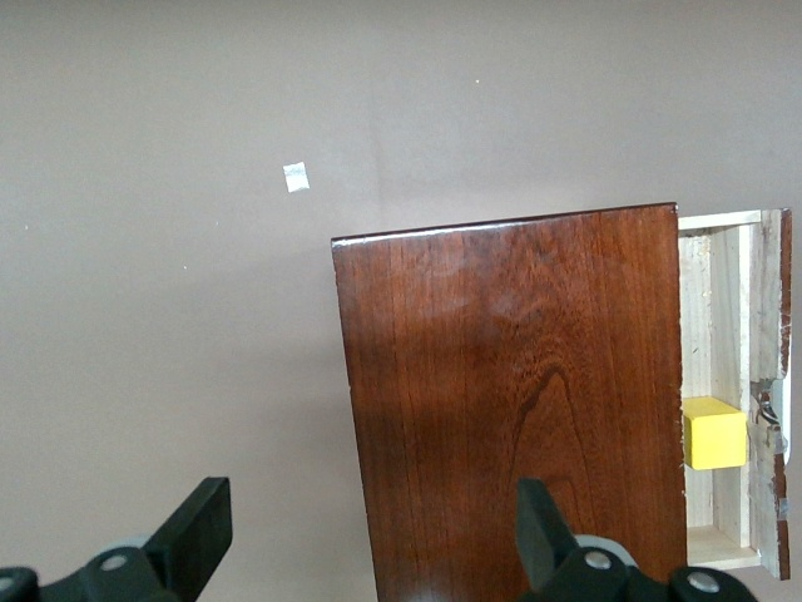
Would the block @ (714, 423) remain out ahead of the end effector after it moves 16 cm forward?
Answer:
yep
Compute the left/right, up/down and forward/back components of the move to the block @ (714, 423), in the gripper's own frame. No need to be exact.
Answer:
0.28 m to the right, then 0.06 m down, then 0.25 m forward
